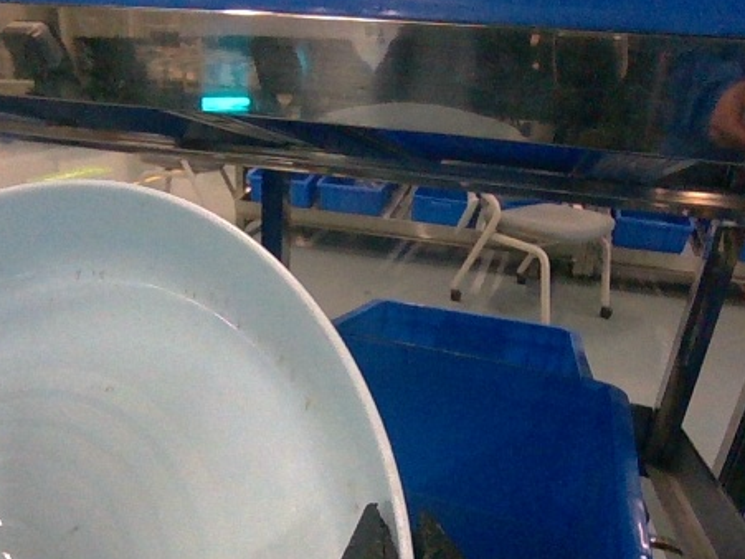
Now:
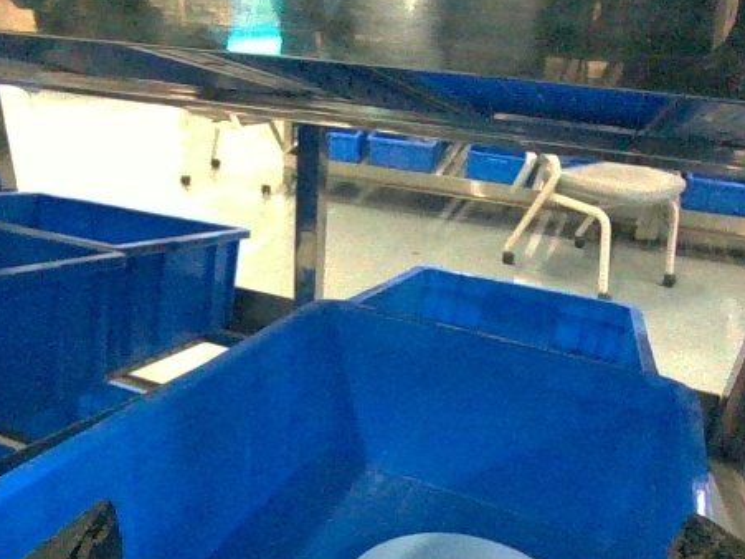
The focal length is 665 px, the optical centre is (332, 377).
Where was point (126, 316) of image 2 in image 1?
hidden
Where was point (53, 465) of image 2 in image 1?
hidden
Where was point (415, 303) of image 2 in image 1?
[375, 332]
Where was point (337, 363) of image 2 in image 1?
hidden
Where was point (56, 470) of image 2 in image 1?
hidden
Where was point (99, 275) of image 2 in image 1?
hidden
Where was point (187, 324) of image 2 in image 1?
hidden
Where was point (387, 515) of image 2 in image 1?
hidden
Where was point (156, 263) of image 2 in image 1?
hidden
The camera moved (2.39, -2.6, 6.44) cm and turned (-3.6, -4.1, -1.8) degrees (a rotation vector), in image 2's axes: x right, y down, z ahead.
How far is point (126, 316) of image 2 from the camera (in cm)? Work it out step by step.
Same point in image 1: hidden, so can't triangulate
Depth by eye ≈ 88.2 cm
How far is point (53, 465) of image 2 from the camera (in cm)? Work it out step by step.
Same point in image 1: hidden, so can't triangulate
Depth by eye ≈ 33.4 cm
